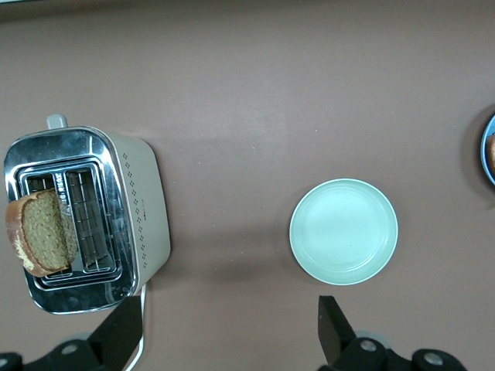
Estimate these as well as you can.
Is the blue plate near (344, 227) beyond where the jaws end up after a 90 centimeters advance along their pointing direction?

no

Is the bread near (35, 220) beyond where the jaws end up after a 10 centimeters advance along their pointing direction?

yes

From the hand camera, give the bread near (35, 220)'s vertical offset from the gripper centerline. In centimetres, please.

up by 0.6

Test item: indicate whether the bread near (35, 220) is located left or right of the gripper.

left

Estimate how far the blue plate near (344, 227) sits to the left or right of the gripper tips. In centimetres, please.

right by 18.8

